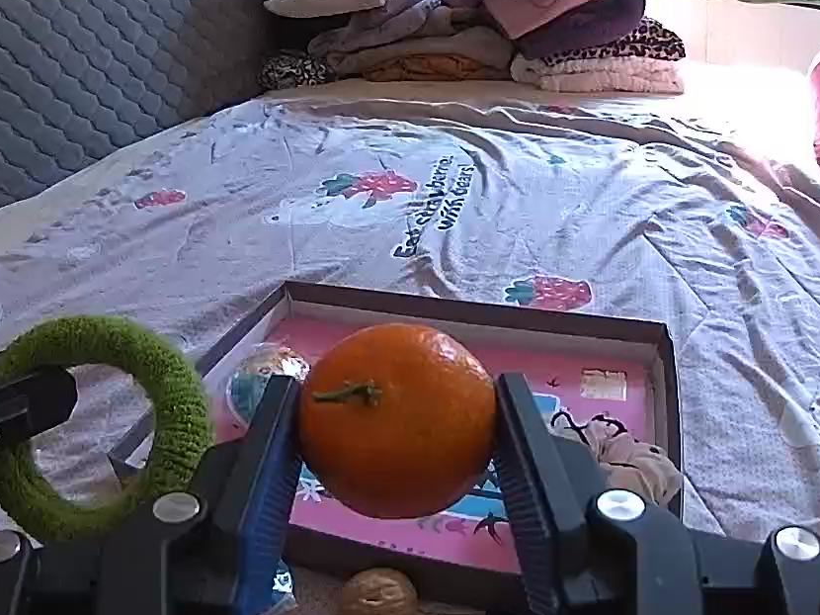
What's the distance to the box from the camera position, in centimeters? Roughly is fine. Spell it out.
Thirty-six centimetres
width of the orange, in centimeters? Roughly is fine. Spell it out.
Four centimetres
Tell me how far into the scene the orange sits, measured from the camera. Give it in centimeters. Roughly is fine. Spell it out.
Ten centimetres
